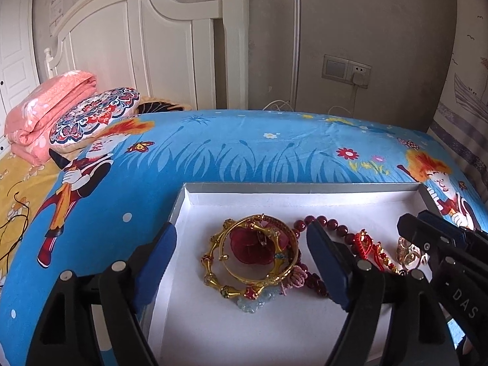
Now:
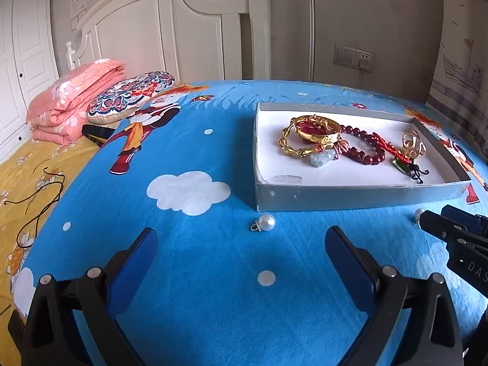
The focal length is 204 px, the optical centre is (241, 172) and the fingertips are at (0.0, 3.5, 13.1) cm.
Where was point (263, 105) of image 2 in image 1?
[193, 185]
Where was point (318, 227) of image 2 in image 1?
out of view
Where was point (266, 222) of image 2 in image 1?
out of view
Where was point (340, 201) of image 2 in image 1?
out of view
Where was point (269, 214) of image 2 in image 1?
out of view
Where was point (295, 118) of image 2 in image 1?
[231, 221]
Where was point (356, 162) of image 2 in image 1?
[315, 297]
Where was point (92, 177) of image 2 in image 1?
[25, 262]
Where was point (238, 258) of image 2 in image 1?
out of view
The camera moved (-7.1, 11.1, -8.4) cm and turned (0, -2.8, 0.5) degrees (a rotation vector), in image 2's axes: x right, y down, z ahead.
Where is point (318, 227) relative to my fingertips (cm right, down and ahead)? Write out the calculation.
In image 1: out of view, so can't triangulate
Estimated depth ≈ 15.9 cm
Right of the camera ≈ 6.5 cm
Down from the camera ≈ 4.6 cm
Offset = (right, down, depth) - fingertips = (6.5, 4.6, 15.9) - (0.0, 3.5, 13.1) = (6.5, 1.1, 2.8) cm
Between the fingers? no
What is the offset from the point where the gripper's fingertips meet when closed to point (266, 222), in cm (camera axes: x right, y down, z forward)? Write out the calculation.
In image 1: out of view, so can't triangulate
Estimated depth ≈ 15.6 cm
Right of the camera = (x - centre x) × depth / focal length = (266 - 241) × 15.6 / 204 = 1.9 cm
Down from the camera = (y - centre y) × depth / focal length = (222 - 172) × 15.6 / 204 = 3.8 cm
Offset = (right, down, depth) - fingertips = (1.9, 3.8, 15.6) - (0.0, 3.5, 13.1) = (1.9, 0.3, 2.5) cm
Between the fingers? no
